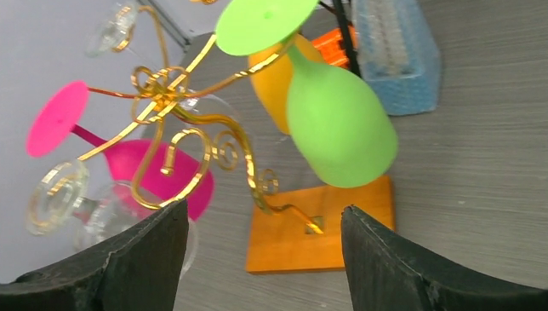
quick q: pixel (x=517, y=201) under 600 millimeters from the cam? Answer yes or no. yes
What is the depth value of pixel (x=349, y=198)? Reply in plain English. The camera is separated from pixel (x=349, y=198) by 499 millimeters.
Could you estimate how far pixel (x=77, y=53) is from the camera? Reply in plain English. The depth of pixel (x=77, y=53) is 844 millimeters.
